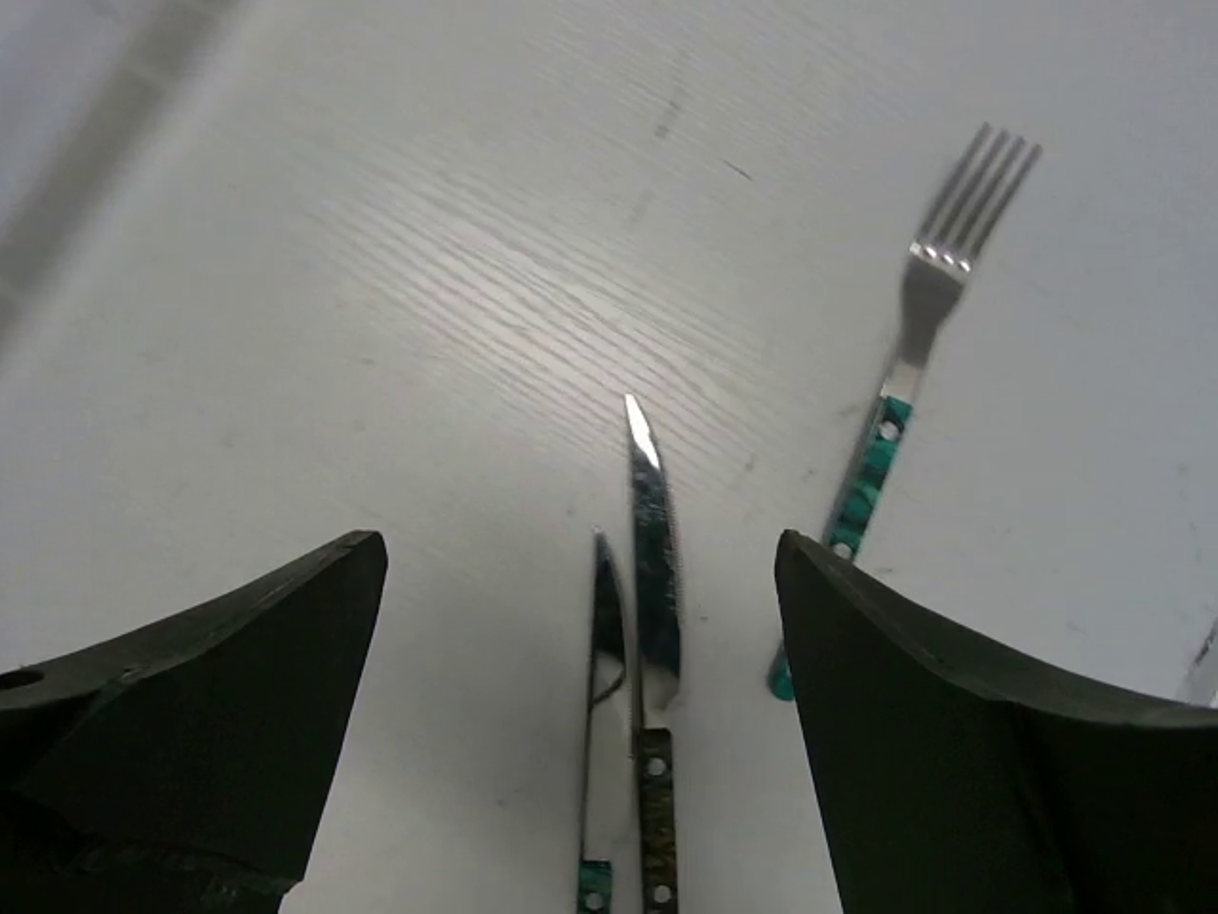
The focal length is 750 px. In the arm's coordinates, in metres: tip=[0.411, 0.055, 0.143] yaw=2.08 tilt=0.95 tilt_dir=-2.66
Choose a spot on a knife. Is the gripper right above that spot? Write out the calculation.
Knife: at (649, 494)
Spot straight below the gripper: (579, 534)
Error right in the image: about 0.025 m
Error up in the image: about 0.015 m
Image right, in the arm's axes = (cos(yaw), sin(yaw)) = (cos(2.08), sin(2.08)) = (-0.487, 0.873)
Image up, in the arm's axes = (-sin(yaw), cos(yaw)) = (-0.873, -0.487)
Move = error right * image right + error up * image up = 0.025 * (-0.487, 0.873) + 0.015 * (-0.873, -0.487) = (-0.025, 0.015) m
Target = tip + move = (0.411, 0.055) + (-0.025, 0.015) = (0.386, 0.070) m
Length of the move = sqrt((-0.025)^2 + 0.015^2) = 0.029 m
Lined up (within 0.02 m)? 0.029 >= 0.02, so no
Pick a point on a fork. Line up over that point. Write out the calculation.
Fork: at (996, 162)
Spot straight below the gripper: (579, 534)
Error right in the image: about 0.157 m
Error up in the image: about 0.142 m
Image right, in the arm's axes = (cos(yaw), sin(yaw)) = (cos(2.08), sin(2.08)) = (-0.487, 0.873)
Image up, in the arm's axes = (-sin(yaw), cos(yaw)) = (-0.873, -0.487)
Move = error right * image right + error up * image up = 0.157 * (-0.487, 0.873) + 0.142 * (-0.873, -0.487) = (-0.200, 0.068) m
Target = tip + move = (0.411, 0.055) + (-0.200, 0.068) = (0.211, 0.123) m
Length of the move = sqrt((-0.200)^2 + 0.068^2) = 0.211 m
Already lined up (within 0.02 m)? 0.211 >= 0.02, so no
